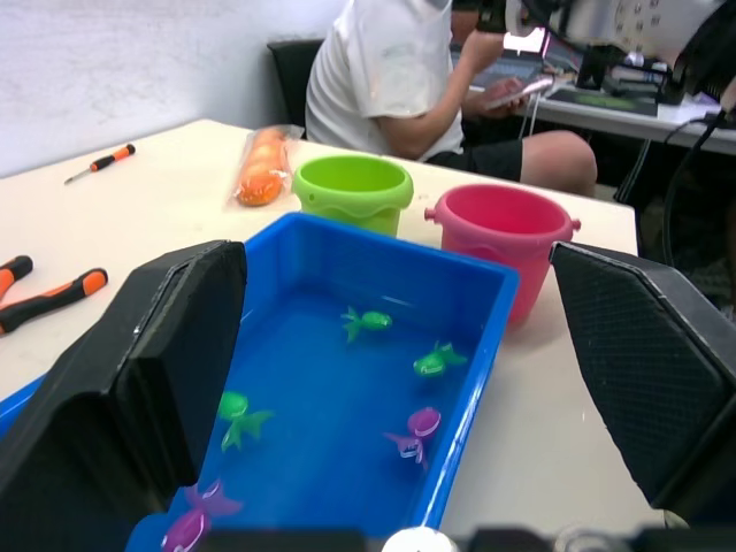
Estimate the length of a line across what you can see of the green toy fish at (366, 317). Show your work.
Real span ~ 3.0 cm
Edge pixels: (344, 326), (381, 312)
Span in the image = sqrt((381 - 344)**2 + (326 - 312)**2) = 40 px
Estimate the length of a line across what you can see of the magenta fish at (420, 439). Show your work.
Real span ~ 2.9 cm
Edge pixels: (400, 455), (440, 424)
Span in the image = sqrt((440 - 400)**2 + (455 - 424)**2) = 51 px
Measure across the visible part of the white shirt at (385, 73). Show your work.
Real span ~ 29.0 cm
Edge pixels: (315, 61), (446, 85)
Span in the image = sqrt((446 - 315)**2 + (85 - 61)**2) = 133 px
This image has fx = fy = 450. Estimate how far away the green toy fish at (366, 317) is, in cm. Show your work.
Depth = focal length * real span / span in the image = 450 * 3.0 / 40 = 33.8 cm
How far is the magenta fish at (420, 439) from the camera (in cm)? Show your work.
Depth = focal length * real span / span in the image = 450 * 2.9 / 51 = 25.6 cm
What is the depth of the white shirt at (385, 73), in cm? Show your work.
Depth = focal length * real span / span in the image = 450 * 29.0 / 133 = 98.1 cm
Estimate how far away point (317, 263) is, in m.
0.365
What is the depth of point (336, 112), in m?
0.990
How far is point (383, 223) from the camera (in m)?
0.391
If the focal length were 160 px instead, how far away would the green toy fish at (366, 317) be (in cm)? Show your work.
Depth = focal length * real span / span in the image = 160 * 3.0 / 40 = 12.0 cm
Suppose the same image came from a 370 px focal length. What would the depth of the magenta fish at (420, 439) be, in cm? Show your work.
Depth = focal length * real span / span in the image = 370 * 2.9 / 51 = 21.0 cm
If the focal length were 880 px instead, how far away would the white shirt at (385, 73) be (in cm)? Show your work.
Depth = focal length * real span / span in the image = 880 * 29.0 / 133 = 191.9 cm
